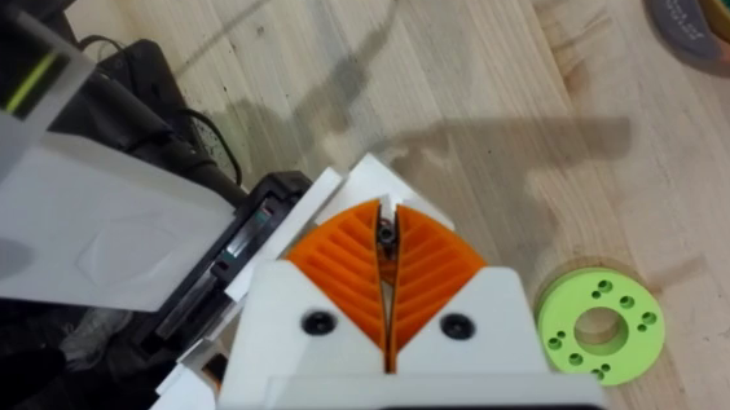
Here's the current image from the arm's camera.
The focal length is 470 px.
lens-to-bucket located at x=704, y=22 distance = 241 millimeters
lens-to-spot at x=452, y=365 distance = 102 millimeters
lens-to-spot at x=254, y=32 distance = 353 millimeters
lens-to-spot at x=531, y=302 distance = 348 millimeters
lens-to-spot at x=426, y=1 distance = 327 millimeters
